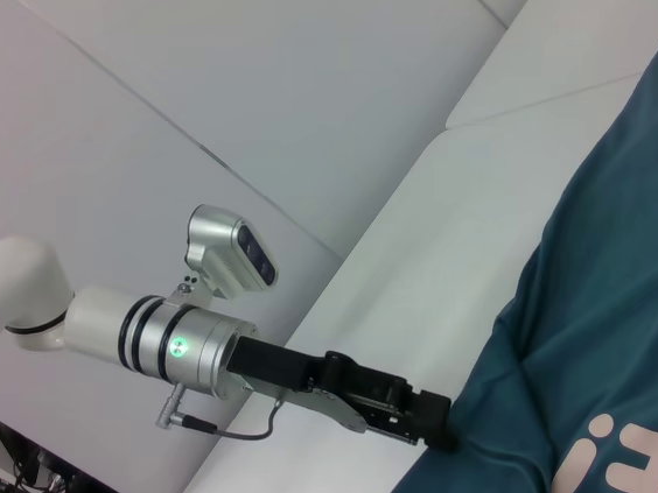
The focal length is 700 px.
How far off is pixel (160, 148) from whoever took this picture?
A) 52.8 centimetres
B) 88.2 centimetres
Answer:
B) 88.2 centimetres
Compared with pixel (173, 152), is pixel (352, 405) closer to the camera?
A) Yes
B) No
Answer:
A) Yes
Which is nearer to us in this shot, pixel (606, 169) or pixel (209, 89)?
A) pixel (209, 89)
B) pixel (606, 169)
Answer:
B) pixel (606, 169)
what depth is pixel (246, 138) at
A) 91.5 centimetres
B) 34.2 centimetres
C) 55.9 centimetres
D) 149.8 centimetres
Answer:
A) 91.5 centimetres
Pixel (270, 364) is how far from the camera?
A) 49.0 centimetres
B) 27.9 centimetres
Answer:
A) 49.0 centimetres
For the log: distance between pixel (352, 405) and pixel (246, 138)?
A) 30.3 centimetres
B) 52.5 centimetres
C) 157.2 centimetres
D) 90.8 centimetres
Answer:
B) 52.5 centimetres
